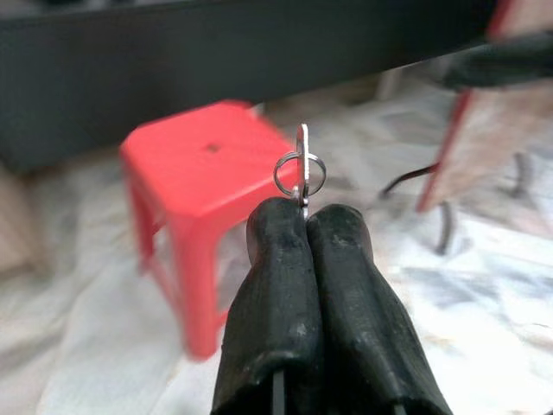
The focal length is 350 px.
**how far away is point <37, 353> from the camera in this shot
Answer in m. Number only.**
0.793

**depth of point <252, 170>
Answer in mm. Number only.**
596

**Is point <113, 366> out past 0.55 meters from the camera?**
yes

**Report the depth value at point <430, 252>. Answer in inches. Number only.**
41.3

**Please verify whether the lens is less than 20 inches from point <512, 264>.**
no

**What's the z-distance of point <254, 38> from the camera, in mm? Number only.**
951

